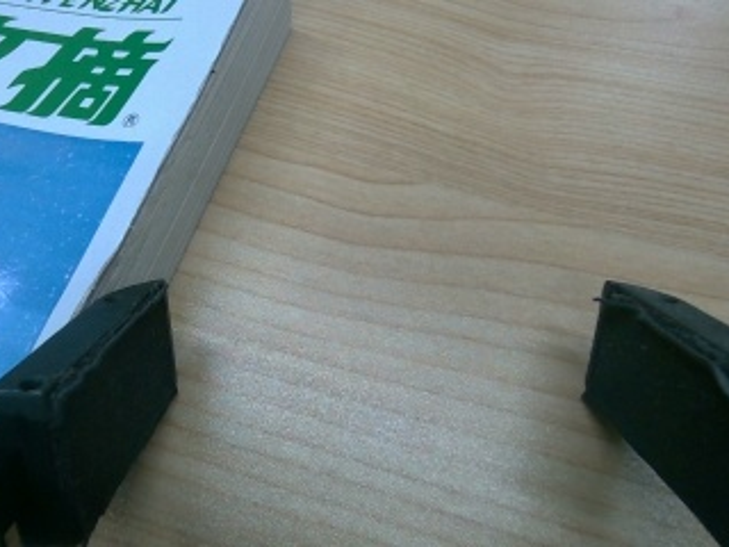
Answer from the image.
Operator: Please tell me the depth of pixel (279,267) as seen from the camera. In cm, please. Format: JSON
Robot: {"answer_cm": 11.3}
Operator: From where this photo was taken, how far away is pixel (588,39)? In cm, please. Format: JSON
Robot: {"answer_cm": 15.4}
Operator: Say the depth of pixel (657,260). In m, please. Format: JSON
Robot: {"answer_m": 0.118}
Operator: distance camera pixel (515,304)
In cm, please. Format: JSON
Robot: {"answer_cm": 11.2}
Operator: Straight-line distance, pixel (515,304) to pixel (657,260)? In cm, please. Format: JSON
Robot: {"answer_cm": 3.7}
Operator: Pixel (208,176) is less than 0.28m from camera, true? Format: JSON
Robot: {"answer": true}
